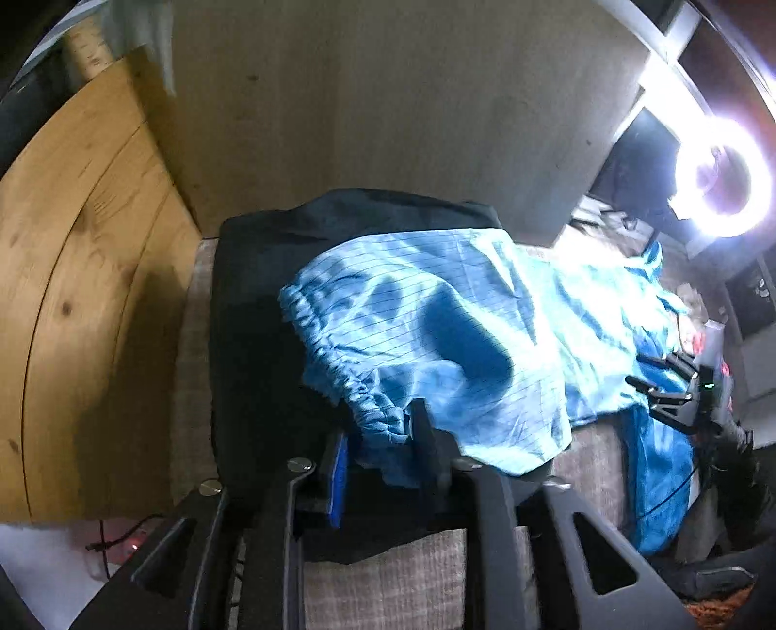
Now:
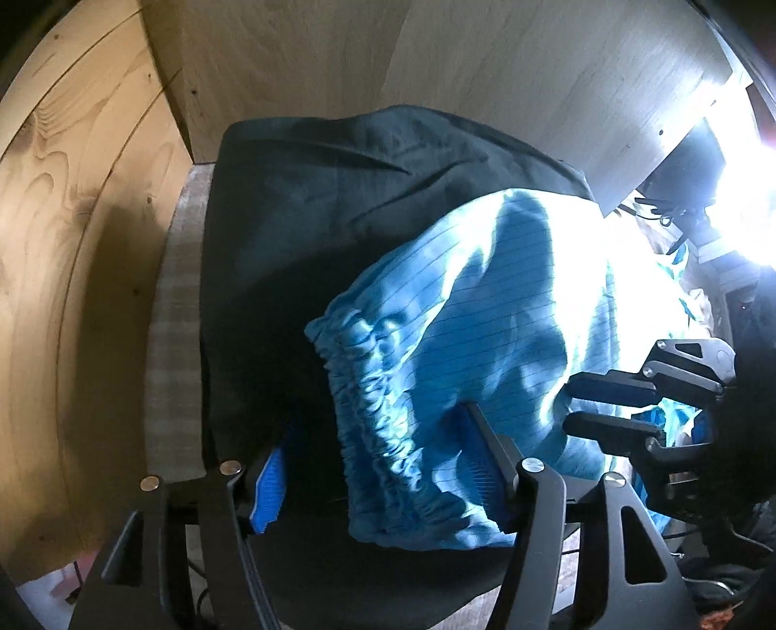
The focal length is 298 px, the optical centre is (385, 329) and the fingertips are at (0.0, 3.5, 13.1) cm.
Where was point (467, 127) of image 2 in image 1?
[383, 196]
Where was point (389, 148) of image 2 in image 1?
[319, 225]
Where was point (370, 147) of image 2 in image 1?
[307, 225]
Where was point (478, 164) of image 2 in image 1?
[383, 223]
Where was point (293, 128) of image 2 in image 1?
[264, 218]
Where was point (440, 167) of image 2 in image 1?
[355, 231]
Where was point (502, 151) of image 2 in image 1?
[409, 209]
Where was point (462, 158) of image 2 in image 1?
[372, 222]
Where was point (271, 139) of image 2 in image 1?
[250, 231]
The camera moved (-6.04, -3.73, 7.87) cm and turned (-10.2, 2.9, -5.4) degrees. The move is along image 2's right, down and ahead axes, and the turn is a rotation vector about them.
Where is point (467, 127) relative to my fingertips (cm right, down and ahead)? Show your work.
In image 1: (383, 196)
Lens distortion: too large to triangulate
Depth by eye ≈ 12.9 cm
Right of the camera ≈ 4.4 cm
Down from the camera ≈ -10.9 cm
From the fingertips = (right, down, depth) − fingertips = (4.4, -10.9, 12.9) − (0.0, 3.5, 13.1) = (4.4, -14.4, -0.2) cm
Between the fingers? no
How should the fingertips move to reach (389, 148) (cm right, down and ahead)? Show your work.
In image 1: (319, 225)
Lens distortion: too large to triangulate
Depth by eye ≈ 11.7 cm
Right of the camera ≈ 0.2 cm
Down from the camera ≈ -8.2 cm
From the fingertips = (right, down, depth) − fingertips = (0.2, -8.2, 11.7) − (0.0, 3.5, 13.1) = (0.2, -11.7, -1.4) cm
Between the fingers? no
